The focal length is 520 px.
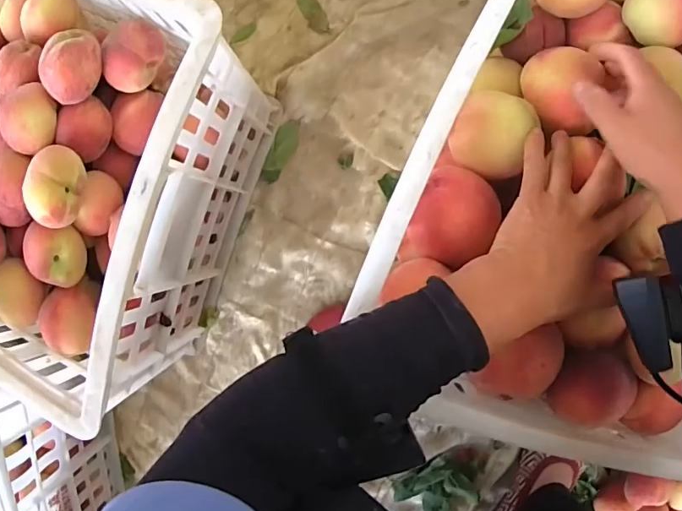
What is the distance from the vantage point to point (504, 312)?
1.036ft

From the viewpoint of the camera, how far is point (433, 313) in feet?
0.978

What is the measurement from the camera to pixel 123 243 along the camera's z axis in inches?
13.97

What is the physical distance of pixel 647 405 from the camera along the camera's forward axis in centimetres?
39.6

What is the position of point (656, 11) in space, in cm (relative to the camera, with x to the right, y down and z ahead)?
(27.4, -22.2, 36.6)

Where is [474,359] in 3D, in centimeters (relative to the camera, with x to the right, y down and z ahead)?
(7.7, 6.3, 30.2)

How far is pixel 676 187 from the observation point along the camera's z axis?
0.279m

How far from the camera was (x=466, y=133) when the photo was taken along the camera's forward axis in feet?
1.297

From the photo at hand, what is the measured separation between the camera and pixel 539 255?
0.328 m

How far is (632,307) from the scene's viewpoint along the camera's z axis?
30.2 cm

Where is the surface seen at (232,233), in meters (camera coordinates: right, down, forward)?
(-0.138, -0.024, 0.640)

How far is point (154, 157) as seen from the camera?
1.145ft
